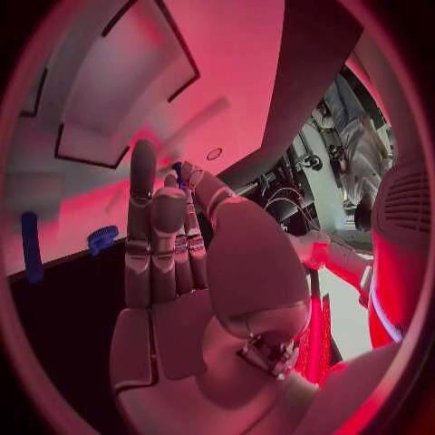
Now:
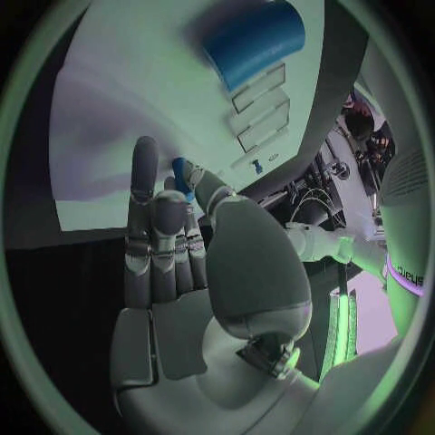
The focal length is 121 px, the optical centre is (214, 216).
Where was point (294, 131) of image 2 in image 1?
[247, 109]
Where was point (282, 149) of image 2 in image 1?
[230, 140]
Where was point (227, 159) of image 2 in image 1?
[115, 174]
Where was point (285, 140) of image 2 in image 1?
[231, 124]
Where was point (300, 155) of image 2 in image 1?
[266, 148]
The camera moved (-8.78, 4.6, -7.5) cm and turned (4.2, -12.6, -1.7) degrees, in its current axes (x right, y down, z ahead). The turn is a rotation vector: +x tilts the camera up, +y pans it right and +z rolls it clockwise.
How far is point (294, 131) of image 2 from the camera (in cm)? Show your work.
Same point in image 1: (247, 109)
Lens distortion: too large to triangulate
Depth by eye ≈ 17.6 cm
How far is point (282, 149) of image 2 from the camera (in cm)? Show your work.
Same point in image 1: (230, 140)
Lens distortion: too large to triangulate
Depth by eye ≈ 21.8 cm
